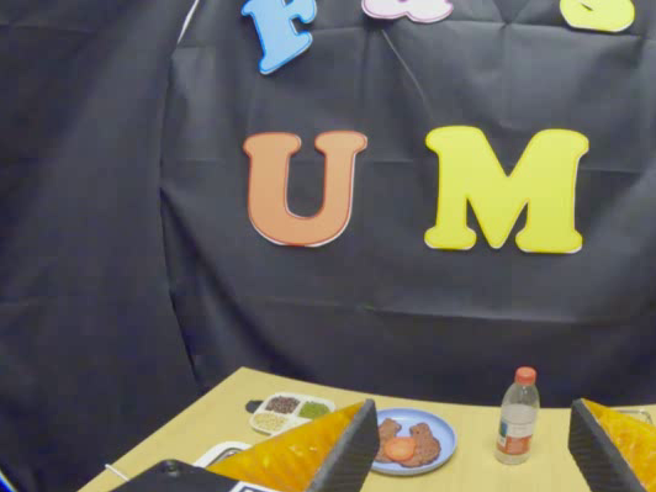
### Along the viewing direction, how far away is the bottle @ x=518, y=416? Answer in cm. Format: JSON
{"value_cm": 52.1}

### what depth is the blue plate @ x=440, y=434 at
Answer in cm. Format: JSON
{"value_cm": 65.6}

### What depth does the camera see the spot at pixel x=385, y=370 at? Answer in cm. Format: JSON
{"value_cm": 96.0}

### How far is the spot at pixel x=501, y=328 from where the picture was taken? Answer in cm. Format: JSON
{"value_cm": 83.8}

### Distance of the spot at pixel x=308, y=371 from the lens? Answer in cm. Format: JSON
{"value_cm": 102.2}

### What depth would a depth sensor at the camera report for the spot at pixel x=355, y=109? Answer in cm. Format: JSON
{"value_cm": 88.3}

